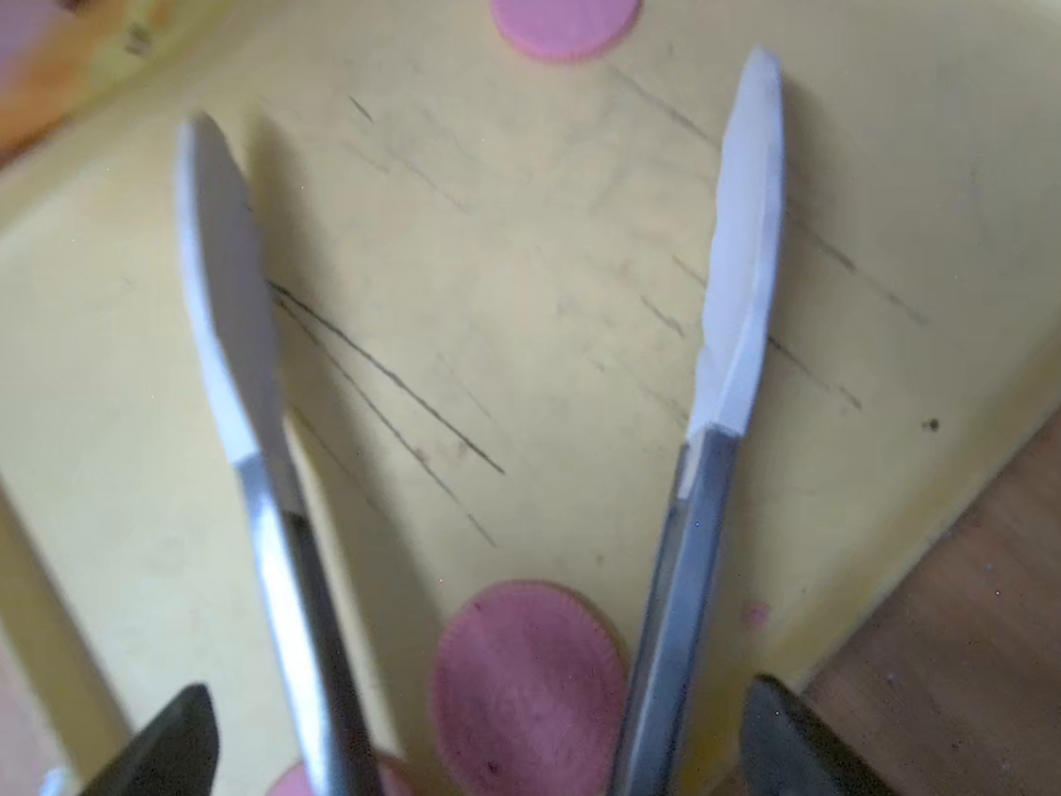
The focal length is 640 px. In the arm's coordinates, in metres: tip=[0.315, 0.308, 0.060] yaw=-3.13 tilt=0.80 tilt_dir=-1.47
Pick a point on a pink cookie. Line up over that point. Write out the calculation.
Pink cookie: at (531, 686)
Where the gripper would land: (486, 676)
Offset right in the image ~ 0.010 m
Offset up in the image ~ -0.001 m
Image right, in the arm's axes = (cos(yaw), sin(yaw)) = (cos(-3.13), sin(-3.13)) = (-1.000, -0.012)
Image up, in the arm's axes = (-sin(yaw), cos(yaw)) = (0.012, -1.000)
Move = offset right * image right + offset up * image up = 0.010 * (-1.000, -0.012) + (-0.001) * (0.012, -1.000) = (-0.010, 0.001) m
Target = tip + move = (0.315, 0.308) + (-0.010, 0.001) = (0.305, 0.309) m
Distance to move = sqrt((-0.010)**2 + 0.001**2) = 0.010 m
Already lined up (within 0.02 m)? 0.010 < 0.02, so yes
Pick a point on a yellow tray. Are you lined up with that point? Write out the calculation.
Yellow tray: at (1029, 116)
Where the gripper would land: (486, 676)
Offset right in the image ~ 0.141 m
Offset up in the image ~ 0.124 m
Image right, in the arm's axes = (cos(yaw), sin(yaw)) = (cos(-3.13), sin(-3.13)) = (-1.000, -0.012)
Image up, in the arm's axes = (-sin(yaw), cos(yaw)) = (0.012, -1.000)
Move = offset right * image right + offset up * image up = 0.141 * (-1.000, -0.012) + 0.124 * (0.012, -1.000) = (-0.140, -0.126) m
Target = tip + move = (0.315, 0.308) + (-0.140, -0.126) = (0.175, 0.182) m
Distance to move = sqrt((-0.140)**2 + (-0.126)**2) = 0.188 m
Lined up (within 0.02 m)? 0.188 >= 0.02, so no
